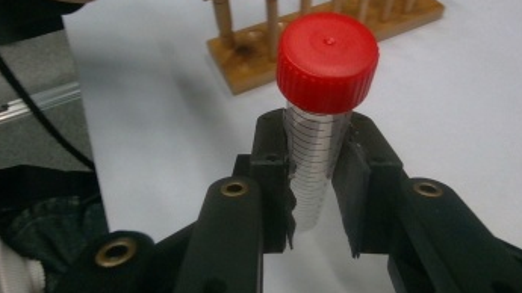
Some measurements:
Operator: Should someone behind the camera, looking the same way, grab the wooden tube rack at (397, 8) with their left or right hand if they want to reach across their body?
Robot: left
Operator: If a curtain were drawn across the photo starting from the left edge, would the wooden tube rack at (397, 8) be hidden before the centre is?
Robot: no
